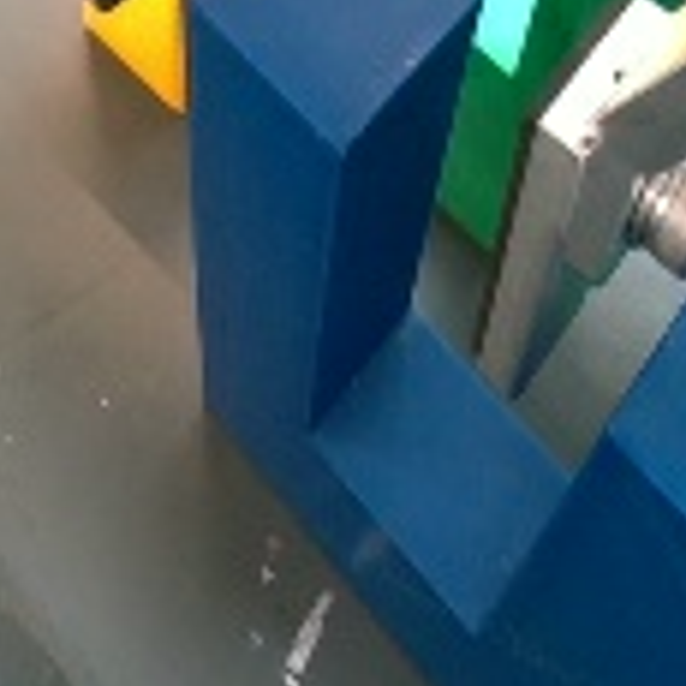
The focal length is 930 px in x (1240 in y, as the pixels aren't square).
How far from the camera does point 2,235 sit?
223mm

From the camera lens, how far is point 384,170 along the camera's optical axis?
0.133 m

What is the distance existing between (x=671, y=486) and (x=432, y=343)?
80 millimetres

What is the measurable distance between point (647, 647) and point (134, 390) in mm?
124

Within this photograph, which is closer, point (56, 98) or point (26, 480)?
point (26, 480)

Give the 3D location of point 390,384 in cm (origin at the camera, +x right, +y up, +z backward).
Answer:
(0.9, -0.6, -17.9)

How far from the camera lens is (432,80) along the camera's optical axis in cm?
13.0

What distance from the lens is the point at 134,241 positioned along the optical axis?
225mm

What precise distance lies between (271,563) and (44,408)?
5.8cm

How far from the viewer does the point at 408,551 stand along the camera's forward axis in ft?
0.554

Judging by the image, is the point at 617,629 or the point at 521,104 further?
the point at 521,104

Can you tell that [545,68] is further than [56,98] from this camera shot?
No

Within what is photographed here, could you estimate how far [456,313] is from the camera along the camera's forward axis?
0.226m

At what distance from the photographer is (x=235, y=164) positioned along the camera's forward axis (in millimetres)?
139

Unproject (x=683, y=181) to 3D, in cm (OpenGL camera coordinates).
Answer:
(4.1, 1.5, -11.8)

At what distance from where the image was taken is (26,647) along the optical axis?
0.179 m

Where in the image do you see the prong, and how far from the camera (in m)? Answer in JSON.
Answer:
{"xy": [319, 122], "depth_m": 0.118}

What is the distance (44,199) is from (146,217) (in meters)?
0.026
